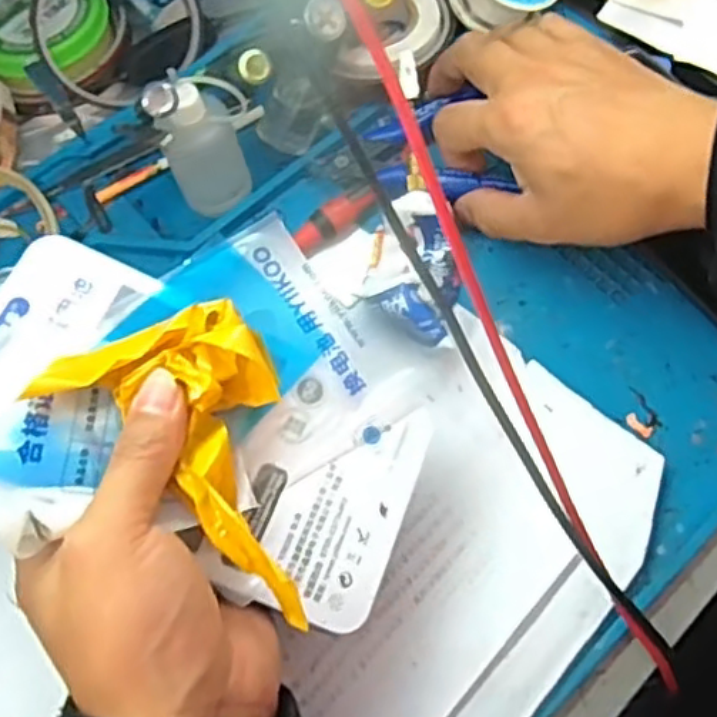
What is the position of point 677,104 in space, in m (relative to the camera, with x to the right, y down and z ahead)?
(0.127, -0.101, 0.313)

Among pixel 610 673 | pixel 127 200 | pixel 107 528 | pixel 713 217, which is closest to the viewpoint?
pixel 107 528

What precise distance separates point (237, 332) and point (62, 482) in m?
0.076

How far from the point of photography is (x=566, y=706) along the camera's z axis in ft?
1.108

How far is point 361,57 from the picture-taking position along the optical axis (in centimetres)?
41.3

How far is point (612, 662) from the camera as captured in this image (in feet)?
1.121

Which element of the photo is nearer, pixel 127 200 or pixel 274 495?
pixel 274 495

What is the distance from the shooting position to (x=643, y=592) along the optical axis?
1.125ft

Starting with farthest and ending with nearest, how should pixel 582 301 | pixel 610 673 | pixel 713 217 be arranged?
pixel 582 301
pixel 610 673
pixel 713 217

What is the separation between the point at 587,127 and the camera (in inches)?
12.63

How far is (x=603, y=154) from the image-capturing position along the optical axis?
31.9 centimetres

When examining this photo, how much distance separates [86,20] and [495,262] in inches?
9.78

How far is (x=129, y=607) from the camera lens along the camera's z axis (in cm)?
26.3

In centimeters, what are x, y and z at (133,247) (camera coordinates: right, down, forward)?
(-11.1, -5.7, 41.6)

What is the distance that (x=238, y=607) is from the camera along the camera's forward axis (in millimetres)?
298

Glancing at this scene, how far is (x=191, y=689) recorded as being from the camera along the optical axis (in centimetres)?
26.4

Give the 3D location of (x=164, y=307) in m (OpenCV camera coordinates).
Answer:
(-0.074, -0.021, 0.323)

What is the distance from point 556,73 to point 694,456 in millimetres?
177

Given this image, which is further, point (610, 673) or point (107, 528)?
point (610, 673)

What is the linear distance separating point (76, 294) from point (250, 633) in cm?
13.8

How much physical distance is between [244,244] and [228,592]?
13.0cm

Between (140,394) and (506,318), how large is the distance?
17.6 cm

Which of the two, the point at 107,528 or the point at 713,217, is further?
the point at 713,217
